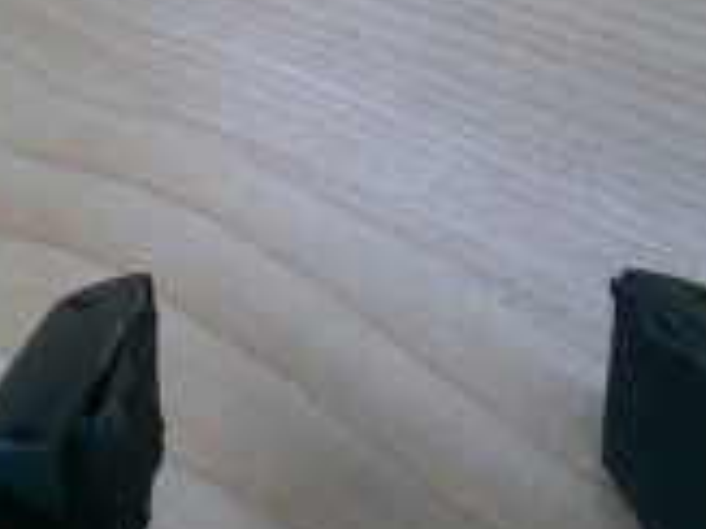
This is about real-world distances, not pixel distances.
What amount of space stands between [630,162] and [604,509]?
0.156ft

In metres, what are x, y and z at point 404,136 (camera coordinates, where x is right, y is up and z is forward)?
(0.007, 0.019, 0.140)

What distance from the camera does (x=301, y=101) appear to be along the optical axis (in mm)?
147

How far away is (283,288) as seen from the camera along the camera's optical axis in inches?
5.26

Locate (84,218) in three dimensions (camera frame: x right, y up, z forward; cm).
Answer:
(-4.2, 0.7, 14.6)

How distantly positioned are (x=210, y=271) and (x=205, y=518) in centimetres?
3.6

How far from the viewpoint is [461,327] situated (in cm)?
12.6

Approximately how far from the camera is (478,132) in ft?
0.45

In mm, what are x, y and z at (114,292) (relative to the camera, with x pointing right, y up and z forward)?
(-24, -3, 95)

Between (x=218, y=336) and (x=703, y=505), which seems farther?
(x=218, y=336)

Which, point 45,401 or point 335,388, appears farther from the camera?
point 335,388

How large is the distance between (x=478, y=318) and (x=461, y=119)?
32mm

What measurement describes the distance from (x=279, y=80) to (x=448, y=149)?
0.101 feet

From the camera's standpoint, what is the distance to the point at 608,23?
14.2 cm

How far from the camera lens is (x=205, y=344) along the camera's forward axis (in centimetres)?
13.2

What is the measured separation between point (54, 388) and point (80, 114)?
92 millimetres

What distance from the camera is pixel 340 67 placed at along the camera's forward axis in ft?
0.49

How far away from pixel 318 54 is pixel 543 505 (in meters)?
0.08

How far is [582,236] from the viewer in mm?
128

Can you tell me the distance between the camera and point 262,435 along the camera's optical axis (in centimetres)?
12.5

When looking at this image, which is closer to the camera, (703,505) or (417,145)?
(703,505)
